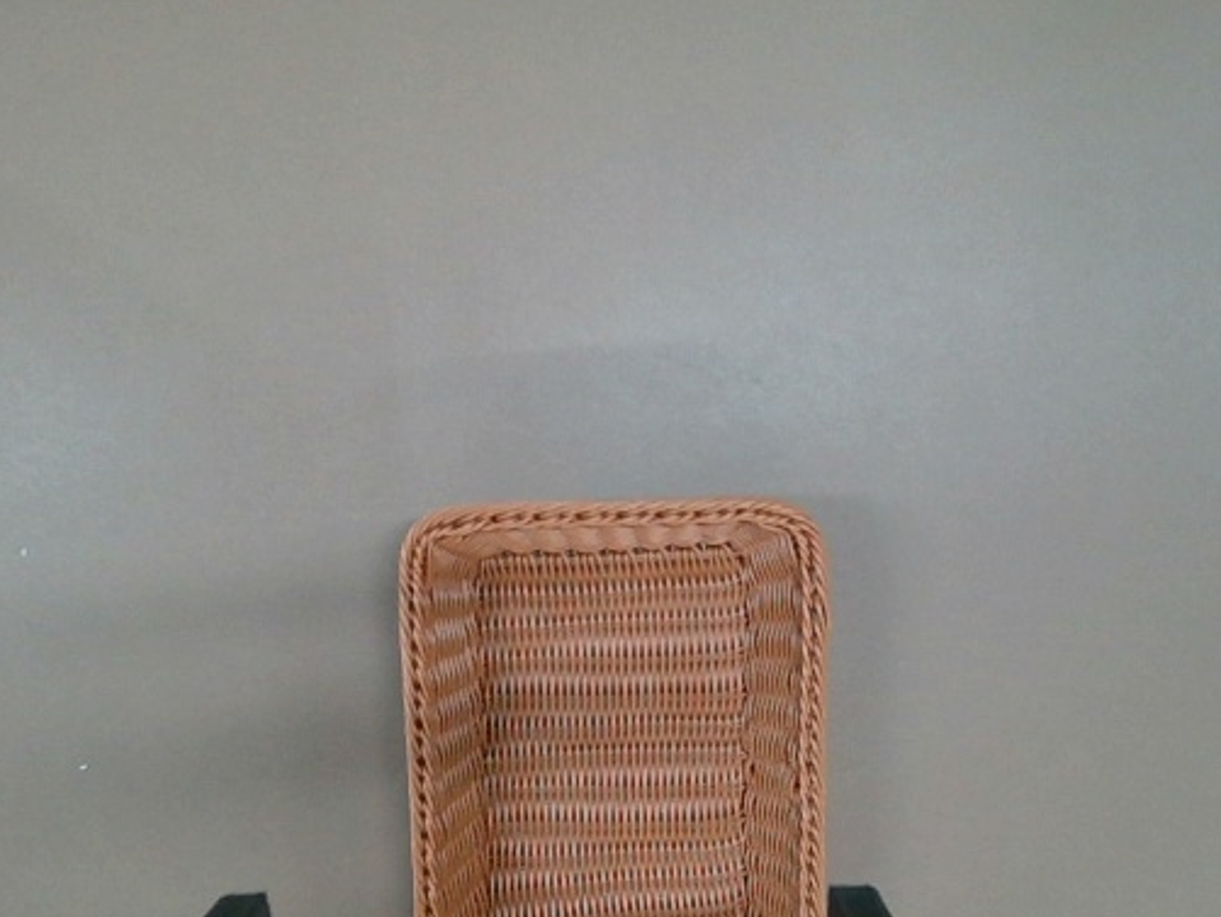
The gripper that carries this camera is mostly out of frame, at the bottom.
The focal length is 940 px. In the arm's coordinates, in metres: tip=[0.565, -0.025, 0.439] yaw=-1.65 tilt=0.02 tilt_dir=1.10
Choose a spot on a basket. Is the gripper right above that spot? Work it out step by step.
Basket: pixel (614, 516)
Where the gripper would land: (604, 584)
Offset right in the image: about 0.007 m
Offset up in the image: about 0.046 m
Image right, in the arm's axes = (cos(yaw), sin(yaw)) = (cos(-1.65), sin(-1.65)) = (-0.079, -0.997)
Image up, in the arm's axes = (-sin(yaw), cos(yaw)) = (0.997, -0.079)
Move = offset right * image right + offset up * image up = 0.007 * (-0.079, -0.997) + 0.046 * (0.997, -0.079) = (0.045, -0.011) m
New position = tip + move = (0.565, -0.025) + (0.045, -0.011) = (0.610, -0.036) m
Distance to move = sqrt(0.045^2 + (-0.011)^2) = 0.046 m
Lined up (within 0.02 m)? 0.046 >= 0.02, so no
